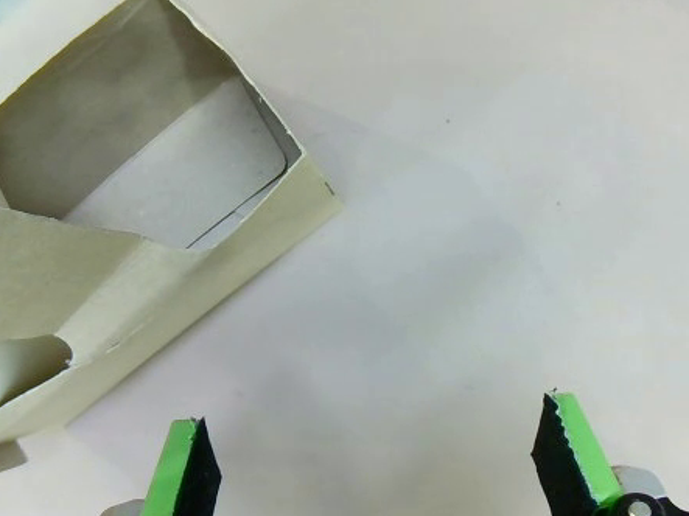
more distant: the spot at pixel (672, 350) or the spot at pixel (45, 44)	The spot at pixel (45, 44)
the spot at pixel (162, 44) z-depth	199 mm
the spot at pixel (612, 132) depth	230 mm
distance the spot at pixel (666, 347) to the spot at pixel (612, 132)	98 mm
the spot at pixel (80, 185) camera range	246 mm
